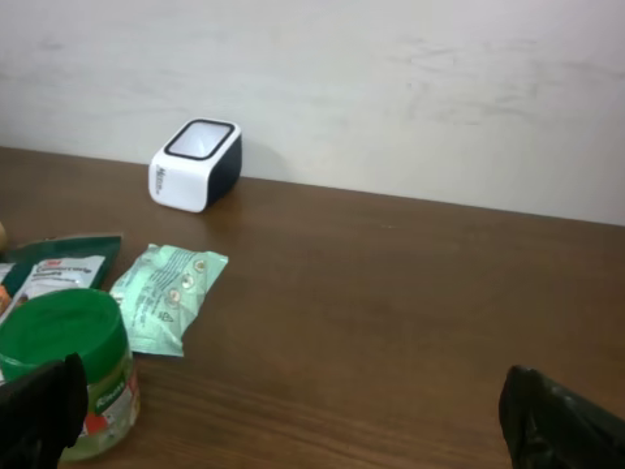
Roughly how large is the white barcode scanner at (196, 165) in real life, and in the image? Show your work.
Real size ≈ 12.5 cm
Edges: (150, 165), (241, 165)
Apparent size = 241 − 150 = 91 px
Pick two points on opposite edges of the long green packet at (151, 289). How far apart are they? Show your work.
Real size ≈ 6.8 cm
Edges: (122, 276), (197, 312)
Apparent size = √((197 − 122)² + (312 − 276)²) = 83 px
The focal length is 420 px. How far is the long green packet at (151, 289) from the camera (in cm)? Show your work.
Depth = focal length × real size ÷ apparent size = 420 × 6.8 ÷ 83 = 34.4 cm
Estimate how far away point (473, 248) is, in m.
0.494
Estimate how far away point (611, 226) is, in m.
0.558
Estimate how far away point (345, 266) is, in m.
0.451
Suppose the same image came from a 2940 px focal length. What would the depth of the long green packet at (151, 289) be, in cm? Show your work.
Depth = focal length × real size ÷ apparent size = 2940 × 6.8 ÷ 83 = 240.9 cm
